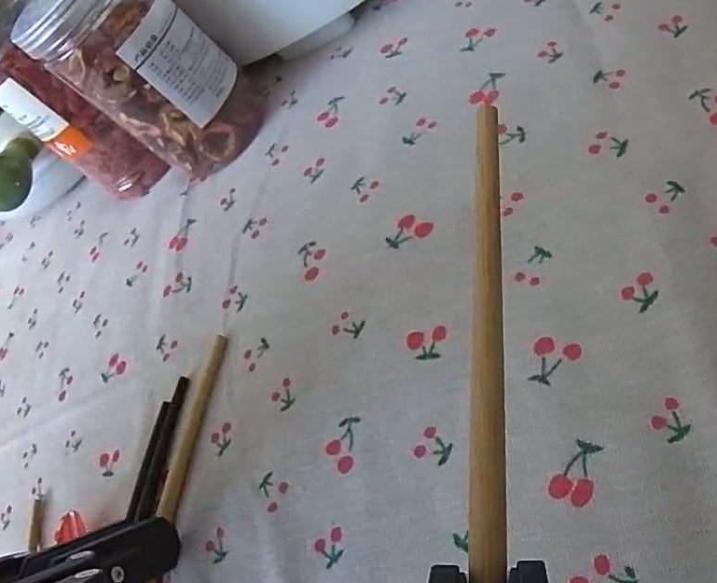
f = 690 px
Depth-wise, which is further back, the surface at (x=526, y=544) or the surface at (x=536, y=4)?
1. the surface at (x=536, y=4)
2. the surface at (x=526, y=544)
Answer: 1
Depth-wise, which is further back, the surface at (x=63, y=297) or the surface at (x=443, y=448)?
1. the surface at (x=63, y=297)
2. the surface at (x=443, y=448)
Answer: 1
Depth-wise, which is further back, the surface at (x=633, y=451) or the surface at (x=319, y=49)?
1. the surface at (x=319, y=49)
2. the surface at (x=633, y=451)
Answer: 1
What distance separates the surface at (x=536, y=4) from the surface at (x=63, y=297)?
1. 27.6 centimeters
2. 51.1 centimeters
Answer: 1
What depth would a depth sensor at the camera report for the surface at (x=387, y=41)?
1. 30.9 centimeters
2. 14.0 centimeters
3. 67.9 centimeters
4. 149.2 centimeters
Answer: 1
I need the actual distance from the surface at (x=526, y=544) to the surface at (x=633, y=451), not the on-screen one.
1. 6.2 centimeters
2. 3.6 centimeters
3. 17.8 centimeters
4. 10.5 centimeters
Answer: 2
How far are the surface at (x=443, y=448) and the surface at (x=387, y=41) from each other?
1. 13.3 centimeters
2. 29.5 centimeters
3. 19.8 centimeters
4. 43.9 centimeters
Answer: 3
